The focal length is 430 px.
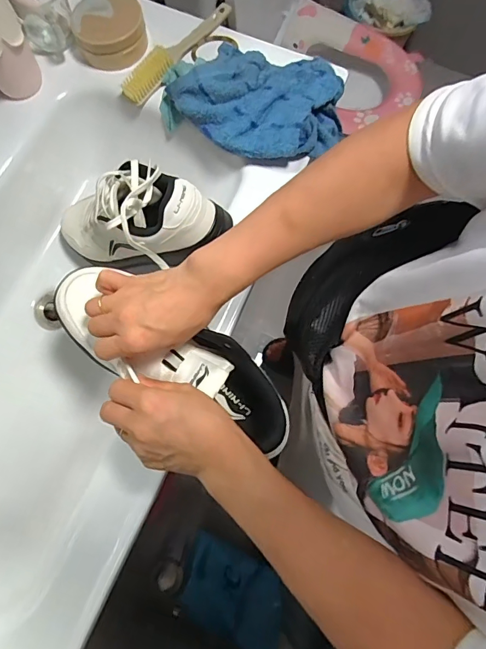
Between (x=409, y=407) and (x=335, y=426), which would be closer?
(x=409, y=407)

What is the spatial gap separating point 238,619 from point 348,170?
3.621ft

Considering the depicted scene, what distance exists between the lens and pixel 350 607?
1.012 feet

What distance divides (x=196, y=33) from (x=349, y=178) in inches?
18.75

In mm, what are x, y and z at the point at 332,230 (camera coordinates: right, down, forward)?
(70, -77, 337)

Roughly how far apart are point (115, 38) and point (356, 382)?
0.56 m

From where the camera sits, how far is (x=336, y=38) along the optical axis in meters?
1.13

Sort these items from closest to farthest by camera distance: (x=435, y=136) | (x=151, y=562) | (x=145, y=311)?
(x=435, y=136), (x=145, y=311), (x=151, y=562)

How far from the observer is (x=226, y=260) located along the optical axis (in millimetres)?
349

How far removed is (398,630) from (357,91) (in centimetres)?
125.2

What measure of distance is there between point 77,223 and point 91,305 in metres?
0.26

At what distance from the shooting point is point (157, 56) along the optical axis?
564 millimetres

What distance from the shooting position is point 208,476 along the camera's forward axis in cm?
36.0

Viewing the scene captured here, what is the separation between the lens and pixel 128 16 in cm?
55.9

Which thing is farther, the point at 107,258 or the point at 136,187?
the point at 107,258

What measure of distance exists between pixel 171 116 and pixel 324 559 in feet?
1.81

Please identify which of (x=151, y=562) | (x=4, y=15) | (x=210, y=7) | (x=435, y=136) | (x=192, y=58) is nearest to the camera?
(x=435, y=136)

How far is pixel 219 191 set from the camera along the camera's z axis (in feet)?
2.07

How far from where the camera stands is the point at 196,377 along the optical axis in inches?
16.45

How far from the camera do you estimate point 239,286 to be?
0.35m

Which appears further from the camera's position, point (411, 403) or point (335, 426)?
point (335, 426)

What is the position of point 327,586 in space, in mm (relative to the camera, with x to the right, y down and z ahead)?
(54, 168, 316)

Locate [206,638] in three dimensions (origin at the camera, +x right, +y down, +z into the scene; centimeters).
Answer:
(-9.1, 69.7, 108.9)
